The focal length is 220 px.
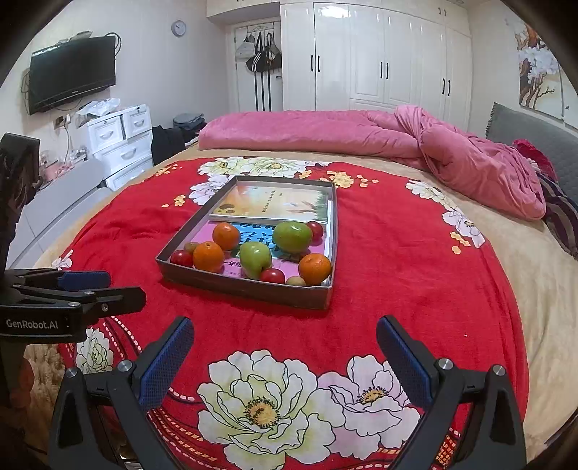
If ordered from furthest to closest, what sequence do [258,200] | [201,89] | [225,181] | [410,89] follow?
1. [201,89]
2. [410,89]
3. [225,181]
4. [258,200]

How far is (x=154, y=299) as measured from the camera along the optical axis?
0.244 meters

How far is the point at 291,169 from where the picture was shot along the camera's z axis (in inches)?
22.19

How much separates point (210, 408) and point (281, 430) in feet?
0.221

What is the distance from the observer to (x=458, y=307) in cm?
21.3

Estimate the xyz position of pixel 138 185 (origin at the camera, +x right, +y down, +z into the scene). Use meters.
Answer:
(-0.433, -0.197, 0.522)

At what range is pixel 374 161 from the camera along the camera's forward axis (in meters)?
0.696

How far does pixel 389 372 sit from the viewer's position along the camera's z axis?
0.556ft

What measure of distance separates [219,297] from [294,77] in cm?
278.8

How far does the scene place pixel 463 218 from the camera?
1.190 ft

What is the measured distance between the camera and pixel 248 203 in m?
0.413

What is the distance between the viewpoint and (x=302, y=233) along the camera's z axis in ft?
0.947

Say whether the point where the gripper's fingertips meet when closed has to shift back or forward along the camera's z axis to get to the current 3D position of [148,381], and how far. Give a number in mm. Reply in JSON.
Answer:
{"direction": "back", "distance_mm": 71}

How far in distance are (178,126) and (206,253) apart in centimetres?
232.2

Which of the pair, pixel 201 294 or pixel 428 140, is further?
pixel 428 140

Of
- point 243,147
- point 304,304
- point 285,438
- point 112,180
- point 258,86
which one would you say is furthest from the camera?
point 258,86

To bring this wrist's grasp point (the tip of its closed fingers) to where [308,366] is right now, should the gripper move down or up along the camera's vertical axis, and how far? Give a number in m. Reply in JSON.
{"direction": "down", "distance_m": 0.070}

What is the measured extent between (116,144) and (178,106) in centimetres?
125.3

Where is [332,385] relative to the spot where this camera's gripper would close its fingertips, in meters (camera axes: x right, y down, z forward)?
(0.040, 0.081, 0.040)

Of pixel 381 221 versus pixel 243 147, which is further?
pixel 243 147

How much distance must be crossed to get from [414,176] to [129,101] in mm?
2183

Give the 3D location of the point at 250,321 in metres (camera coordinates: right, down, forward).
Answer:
(-0.039, 0.074, 0.230)

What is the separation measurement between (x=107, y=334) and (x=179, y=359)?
215 mm

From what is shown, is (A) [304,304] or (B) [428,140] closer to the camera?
(A) [304,304]

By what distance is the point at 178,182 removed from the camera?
20.25 inches

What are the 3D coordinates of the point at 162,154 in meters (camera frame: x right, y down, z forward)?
(-0.960, -0.760, 1.395)

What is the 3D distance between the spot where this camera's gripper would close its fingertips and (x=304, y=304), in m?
0.115
